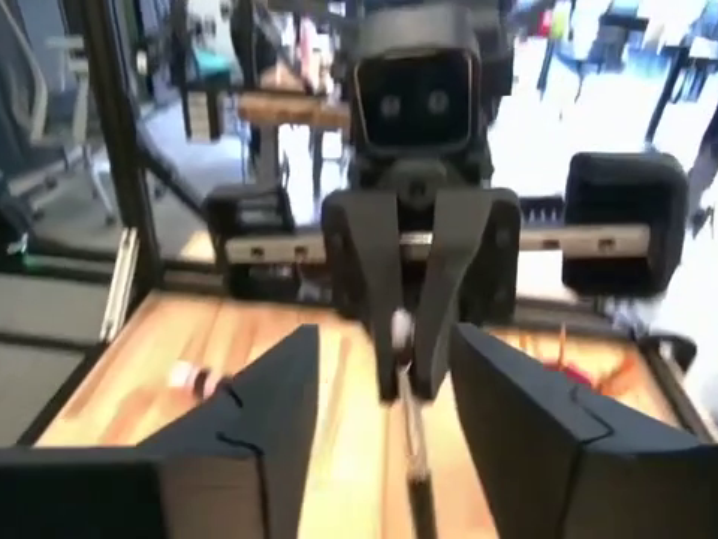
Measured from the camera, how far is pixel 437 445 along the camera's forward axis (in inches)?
21.41

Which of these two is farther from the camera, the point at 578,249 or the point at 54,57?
the point at 54,57

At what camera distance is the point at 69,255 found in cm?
77.4

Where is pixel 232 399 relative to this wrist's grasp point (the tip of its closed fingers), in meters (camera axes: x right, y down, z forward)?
(-0.026, 0.001, -0.039)

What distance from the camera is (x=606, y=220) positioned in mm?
188

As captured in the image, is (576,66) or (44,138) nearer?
(44,138)

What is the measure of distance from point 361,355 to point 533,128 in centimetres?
398.9

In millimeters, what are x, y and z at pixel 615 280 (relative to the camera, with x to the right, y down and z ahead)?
(104, 5, 200)

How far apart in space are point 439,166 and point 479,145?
0.070ft

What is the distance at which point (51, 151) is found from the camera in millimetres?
3005

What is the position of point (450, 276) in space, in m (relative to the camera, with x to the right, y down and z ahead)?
(0.029, 0.002, 0.158)

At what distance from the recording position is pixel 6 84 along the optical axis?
101.03 inches

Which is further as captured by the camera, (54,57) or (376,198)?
(54,57)

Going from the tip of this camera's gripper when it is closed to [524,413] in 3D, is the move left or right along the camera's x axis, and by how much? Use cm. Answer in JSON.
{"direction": "right", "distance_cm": 1.7}

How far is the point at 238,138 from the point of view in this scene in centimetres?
176.9

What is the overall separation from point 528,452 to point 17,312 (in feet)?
7.705

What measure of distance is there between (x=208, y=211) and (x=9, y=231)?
700mm

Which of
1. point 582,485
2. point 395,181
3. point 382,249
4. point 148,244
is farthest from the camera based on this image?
point 148,244

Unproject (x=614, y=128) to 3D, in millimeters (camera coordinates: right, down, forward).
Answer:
(2261, -1255, 4331)

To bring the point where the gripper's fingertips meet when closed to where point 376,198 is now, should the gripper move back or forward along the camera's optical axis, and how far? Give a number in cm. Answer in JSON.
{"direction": "forward", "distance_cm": 7.0}

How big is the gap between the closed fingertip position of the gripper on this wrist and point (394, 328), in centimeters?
3.4

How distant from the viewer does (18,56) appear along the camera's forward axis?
239.0 cm

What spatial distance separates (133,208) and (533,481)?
2.248ft

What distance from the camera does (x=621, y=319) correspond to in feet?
2.375

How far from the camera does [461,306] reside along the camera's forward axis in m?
0.187

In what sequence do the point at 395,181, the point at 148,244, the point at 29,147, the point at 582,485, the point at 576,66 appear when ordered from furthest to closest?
the point at 576,66 → the point at 29,147 → the point at 148,244 → the point at 395,181 → the point at 582,485
